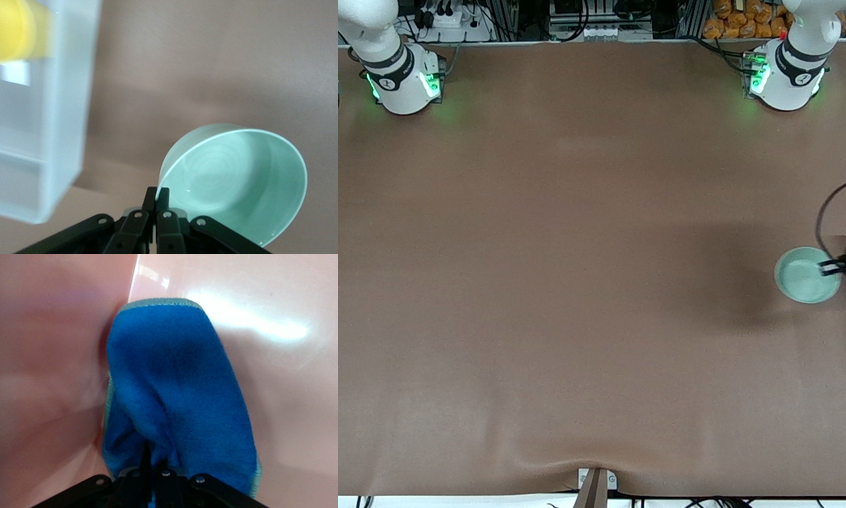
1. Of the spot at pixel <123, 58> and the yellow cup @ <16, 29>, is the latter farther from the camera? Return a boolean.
false
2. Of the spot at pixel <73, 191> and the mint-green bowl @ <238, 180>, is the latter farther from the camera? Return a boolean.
false
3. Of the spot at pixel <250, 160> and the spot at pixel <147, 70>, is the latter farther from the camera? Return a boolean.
true
